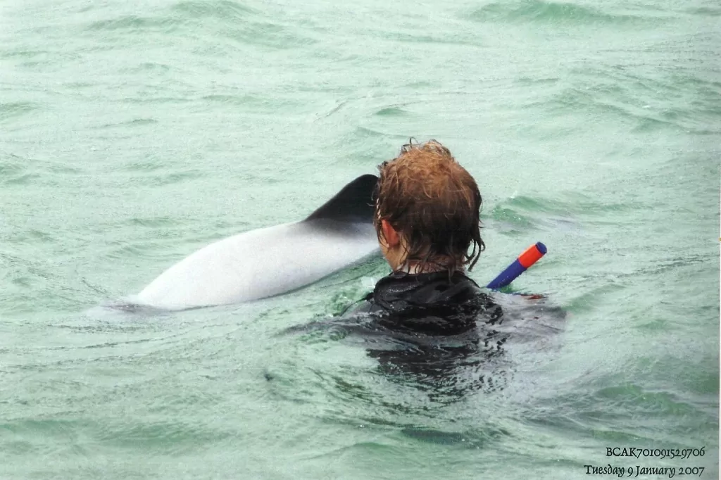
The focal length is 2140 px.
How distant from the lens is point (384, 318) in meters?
9.92

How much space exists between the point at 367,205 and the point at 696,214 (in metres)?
3.39

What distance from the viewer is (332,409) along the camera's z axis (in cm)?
912

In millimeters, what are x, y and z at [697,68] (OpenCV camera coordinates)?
(3665, -1865, 23297)

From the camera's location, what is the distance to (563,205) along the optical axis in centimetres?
1622

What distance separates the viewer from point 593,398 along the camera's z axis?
29.9 feet

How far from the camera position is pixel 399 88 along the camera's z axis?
23.4 m

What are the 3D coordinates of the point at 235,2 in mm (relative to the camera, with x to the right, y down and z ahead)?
(-1720, -3270, 29469)

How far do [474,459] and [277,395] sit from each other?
139 centimetres

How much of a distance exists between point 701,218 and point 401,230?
19.9ft

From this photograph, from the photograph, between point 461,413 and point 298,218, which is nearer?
point 461,413

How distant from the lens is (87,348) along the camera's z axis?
11070 mm

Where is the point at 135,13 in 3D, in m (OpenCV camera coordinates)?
(-3.02, -3.04, 28.75)

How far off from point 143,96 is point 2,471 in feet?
49.4

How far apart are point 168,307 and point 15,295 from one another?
1539 millimetres

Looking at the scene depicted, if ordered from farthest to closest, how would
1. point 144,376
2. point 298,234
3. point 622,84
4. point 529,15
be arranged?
point 529,15, point 622,84, point 298,234, point 144,376

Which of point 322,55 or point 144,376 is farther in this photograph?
point 322,55

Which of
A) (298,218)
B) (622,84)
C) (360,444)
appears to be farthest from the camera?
(622,84)

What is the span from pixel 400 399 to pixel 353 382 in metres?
0.45

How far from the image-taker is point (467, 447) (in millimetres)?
8492

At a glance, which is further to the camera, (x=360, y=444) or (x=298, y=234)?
(x=298, y=234)

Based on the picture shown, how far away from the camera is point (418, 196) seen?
9.48 metres

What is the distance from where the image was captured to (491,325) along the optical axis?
9898 millimetres
